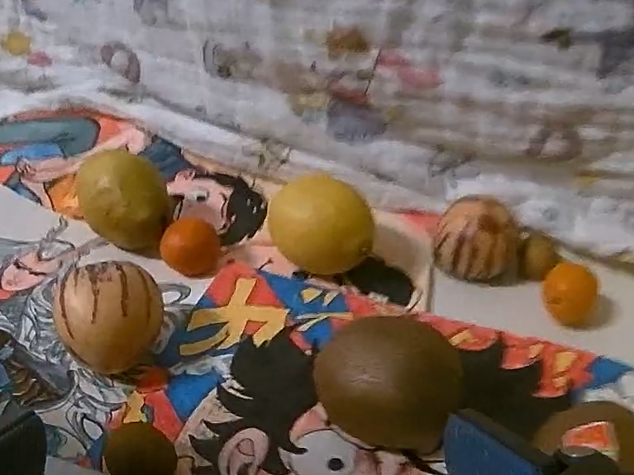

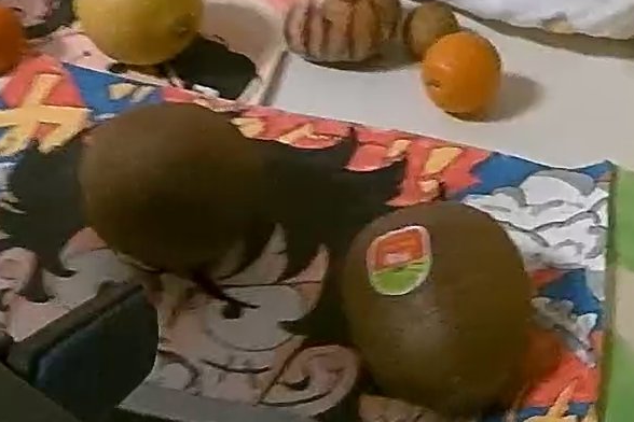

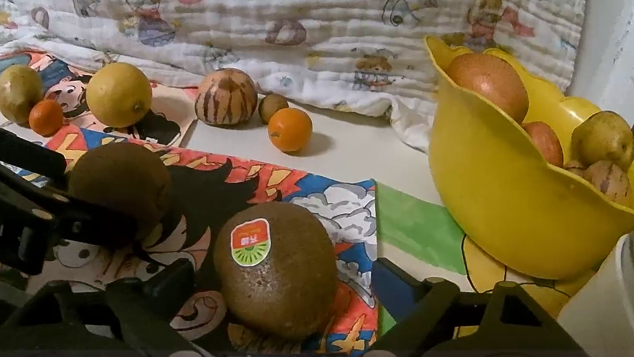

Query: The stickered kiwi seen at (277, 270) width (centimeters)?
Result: Approximately 5.2 cm.
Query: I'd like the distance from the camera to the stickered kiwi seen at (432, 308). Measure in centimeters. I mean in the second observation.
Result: Looks like 21.3 cm.
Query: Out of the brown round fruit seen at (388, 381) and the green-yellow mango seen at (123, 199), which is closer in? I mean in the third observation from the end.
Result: the brown round fruit
